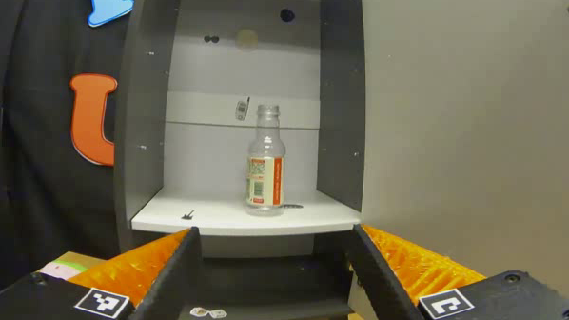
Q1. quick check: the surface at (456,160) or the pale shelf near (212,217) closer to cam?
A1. The surface at (456,160).

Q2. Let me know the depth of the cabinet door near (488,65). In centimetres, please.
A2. 20.1 cm.

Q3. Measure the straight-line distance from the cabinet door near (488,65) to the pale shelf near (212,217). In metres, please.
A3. 0.395 m.

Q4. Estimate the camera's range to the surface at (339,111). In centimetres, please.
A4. 53.5 cm.

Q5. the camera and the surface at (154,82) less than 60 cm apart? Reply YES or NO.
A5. YES.

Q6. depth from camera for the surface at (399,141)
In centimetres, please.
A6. 34.4 cm.

